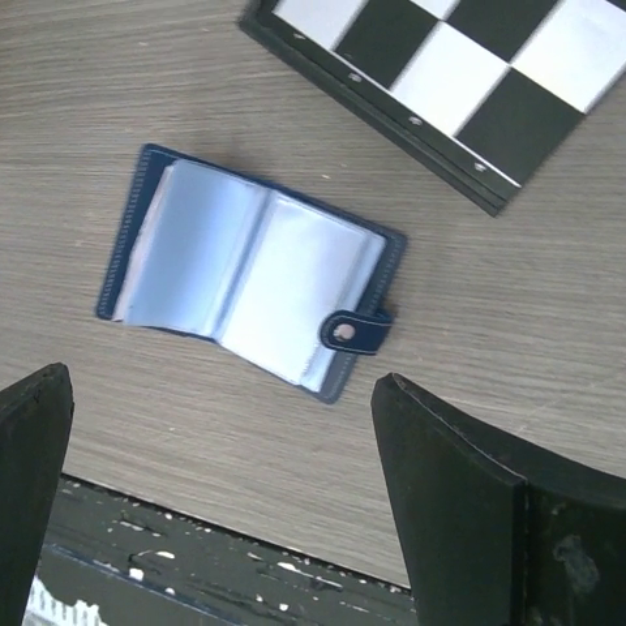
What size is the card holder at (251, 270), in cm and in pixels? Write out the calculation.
Physical span ≈ 15.3 cm
Opposite edges: (120, 226), (389, 326)
Span in the image = √((389 − 120)² + (326 − 226)²) = 287 px
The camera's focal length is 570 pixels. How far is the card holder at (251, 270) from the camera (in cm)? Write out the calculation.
Depth = focal length × physical span / span in the image = 570 × 15.3 / 287 = 30.4 cm
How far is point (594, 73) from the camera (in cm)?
22.2
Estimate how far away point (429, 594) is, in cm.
10.6
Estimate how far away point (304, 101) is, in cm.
31.2
